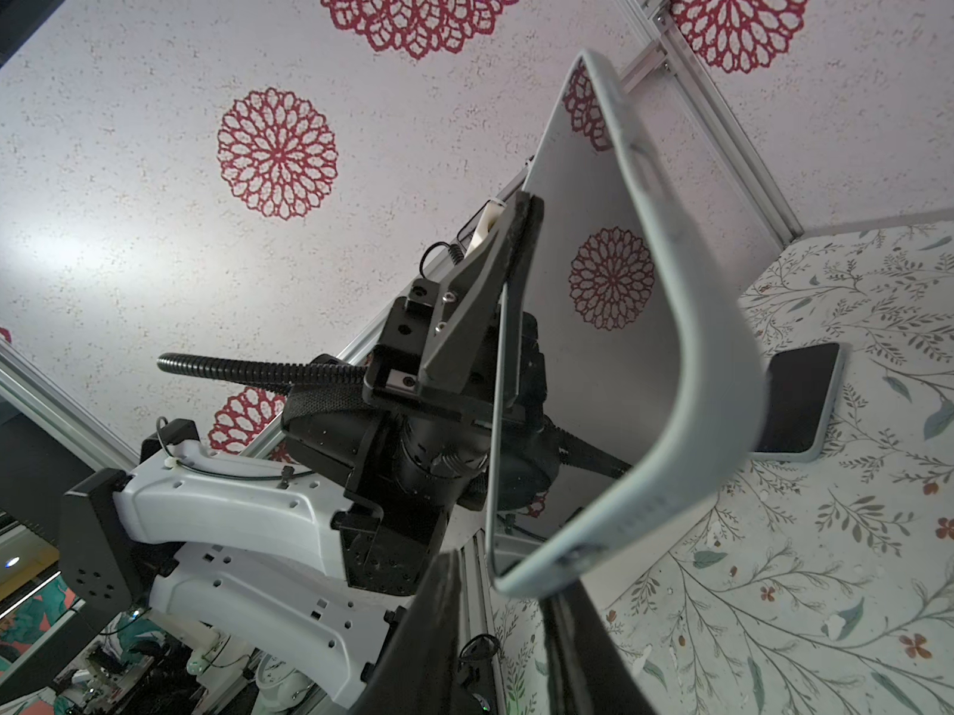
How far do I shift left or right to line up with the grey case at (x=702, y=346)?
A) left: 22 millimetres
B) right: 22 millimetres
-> B
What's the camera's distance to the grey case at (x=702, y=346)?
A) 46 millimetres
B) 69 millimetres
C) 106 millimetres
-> A
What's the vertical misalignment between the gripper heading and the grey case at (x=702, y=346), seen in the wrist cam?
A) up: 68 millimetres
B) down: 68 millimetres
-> A
